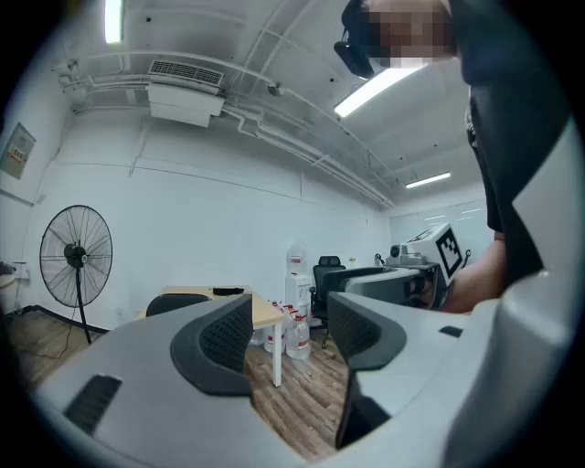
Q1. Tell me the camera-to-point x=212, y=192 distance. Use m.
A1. 1.75

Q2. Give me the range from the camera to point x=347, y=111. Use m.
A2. 1.36

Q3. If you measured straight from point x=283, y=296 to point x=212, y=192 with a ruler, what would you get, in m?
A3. 1.97

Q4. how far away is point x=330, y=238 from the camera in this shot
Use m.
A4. 2.97

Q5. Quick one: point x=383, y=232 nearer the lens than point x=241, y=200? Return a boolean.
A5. false

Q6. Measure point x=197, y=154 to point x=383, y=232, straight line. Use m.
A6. 6.01

